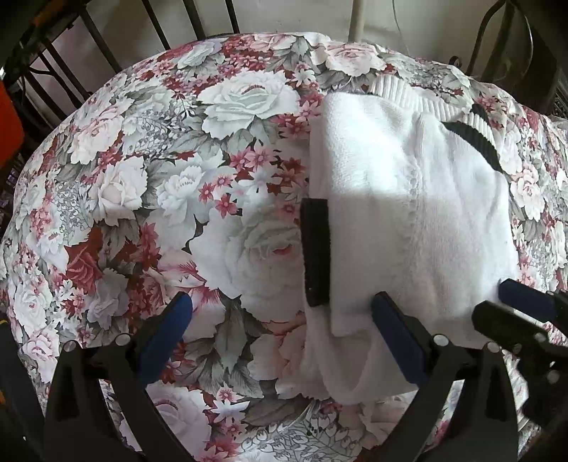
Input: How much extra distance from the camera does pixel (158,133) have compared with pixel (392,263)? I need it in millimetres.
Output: 74
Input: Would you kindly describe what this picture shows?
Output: A folded white garment with black trim lies on a rounded surface covered in flowered cloth, with black gripper fingers reaching in from the bottom and right edges.
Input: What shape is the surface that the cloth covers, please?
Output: Rounded, roughly circular
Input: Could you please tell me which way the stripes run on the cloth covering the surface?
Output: The cloth isn't striped; it has a floral pattern.
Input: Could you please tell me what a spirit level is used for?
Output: A spirit level is used to check whether a surface is perfectly horizontal or vertical.
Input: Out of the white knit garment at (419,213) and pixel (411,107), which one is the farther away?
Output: pixel (411,107)
